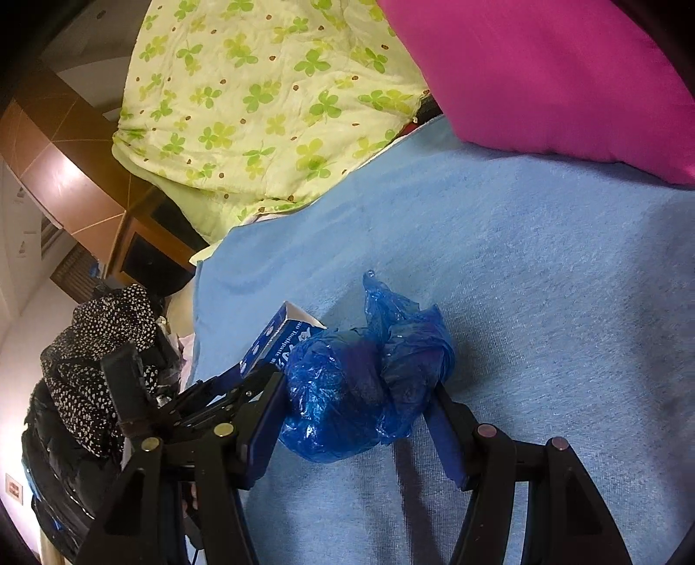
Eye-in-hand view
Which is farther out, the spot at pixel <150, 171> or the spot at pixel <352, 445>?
The spot at pixel <150, 171>.
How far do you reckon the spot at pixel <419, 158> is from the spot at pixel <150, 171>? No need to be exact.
91 centimeters.
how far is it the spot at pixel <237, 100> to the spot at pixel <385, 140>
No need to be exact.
51 centimeters.
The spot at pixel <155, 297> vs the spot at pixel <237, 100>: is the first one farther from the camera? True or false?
True.
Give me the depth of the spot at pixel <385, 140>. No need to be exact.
58 centimeters.
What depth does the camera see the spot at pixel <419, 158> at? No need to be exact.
38 centimeters.
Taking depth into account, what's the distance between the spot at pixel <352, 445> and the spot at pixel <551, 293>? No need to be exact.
16 centimeters.
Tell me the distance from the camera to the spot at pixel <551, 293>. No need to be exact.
15 centimeters.
